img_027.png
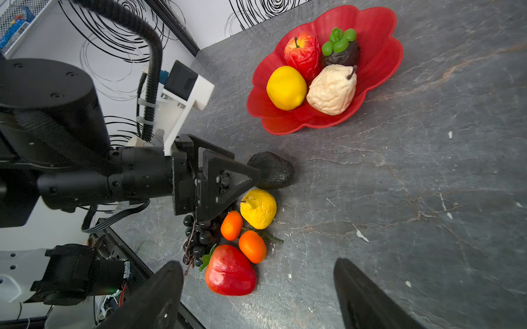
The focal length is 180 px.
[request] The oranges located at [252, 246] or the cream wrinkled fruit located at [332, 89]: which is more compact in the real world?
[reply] the oranges
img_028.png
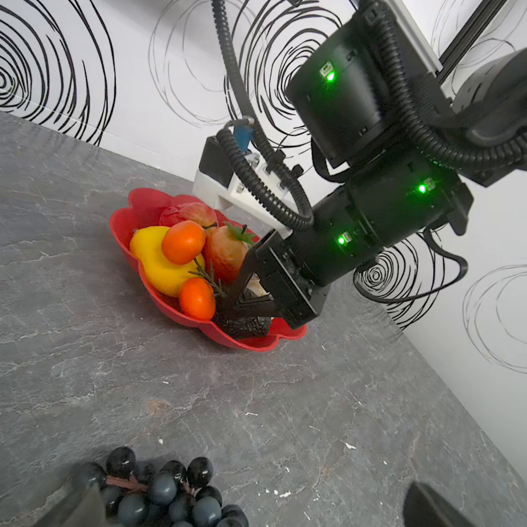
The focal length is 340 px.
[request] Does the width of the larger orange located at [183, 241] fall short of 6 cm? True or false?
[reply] true
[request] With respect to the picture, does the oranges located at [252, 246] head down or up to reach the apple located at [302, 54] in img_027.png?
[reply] up
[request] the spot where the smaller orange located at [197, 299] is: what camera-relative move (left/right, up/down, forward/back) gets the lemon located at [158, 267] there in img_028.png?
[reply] right by 4.1 cm, then down by 3.0 cm, then back by 1.2 cm
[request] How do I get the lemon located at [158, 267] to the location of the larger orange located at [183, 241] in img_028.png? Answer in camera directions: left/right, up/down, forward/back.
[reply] right by 2.8 cm, then up by 2.0 cm, then back by 1.6 cm
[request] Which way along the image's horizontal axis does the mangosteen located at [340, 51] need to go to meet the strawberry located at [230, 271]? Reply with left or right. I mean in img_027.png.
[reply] left
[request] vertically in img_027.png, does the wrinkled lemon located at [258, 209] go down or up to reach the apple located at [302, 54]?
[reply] up
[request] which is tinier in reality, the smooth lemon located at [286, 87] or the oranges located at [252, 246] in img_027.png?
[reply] the oranges
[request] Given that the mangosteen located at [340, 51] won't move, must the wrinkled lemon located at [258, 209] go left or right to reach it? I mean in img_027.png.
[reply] right
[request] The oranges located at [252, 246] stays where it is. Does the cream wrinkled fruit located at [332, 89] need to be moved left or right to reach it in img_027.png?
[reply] left
